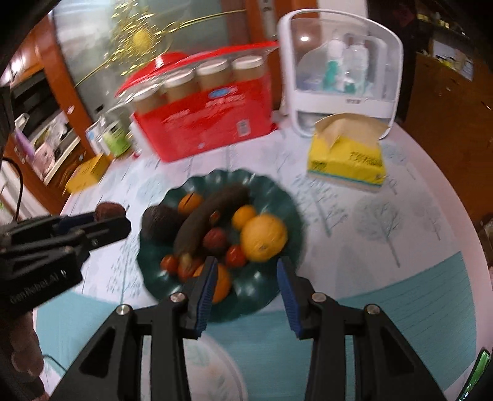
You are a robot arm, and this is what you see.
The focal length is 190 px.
Judging by true size rather than image size, which is smaller: the large yellow citrus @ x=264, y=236 or the yellow tissue pack @ x=344, y=150?
The large yellow citrus.
I need the dark green scalloped plate @ x=255, y=287 at the yellow tissue pack @ x=344, y=150. Do I move it left or right in the picture?
Right.
If the large yellow citrus were slid to the yellow tissue pack @ x=344, y=150, which way would it move in the image, down or up?
Up.
